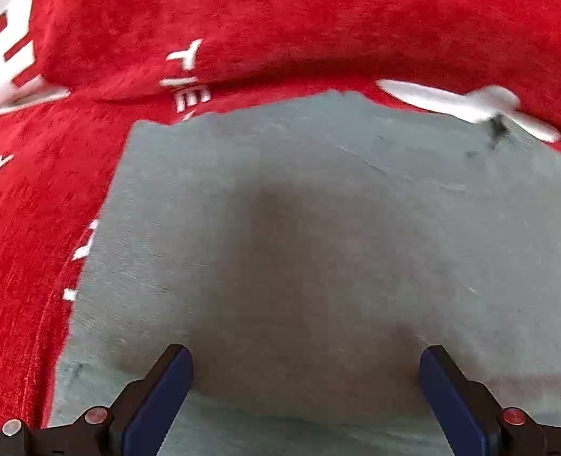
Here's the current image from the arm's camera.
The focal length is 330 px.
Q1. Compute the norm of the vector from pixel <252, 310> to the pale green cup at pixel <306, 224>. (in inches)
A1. I can't see the pale green cup here.

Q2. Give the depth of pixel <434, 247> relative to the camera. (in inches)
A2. 6.7 inches

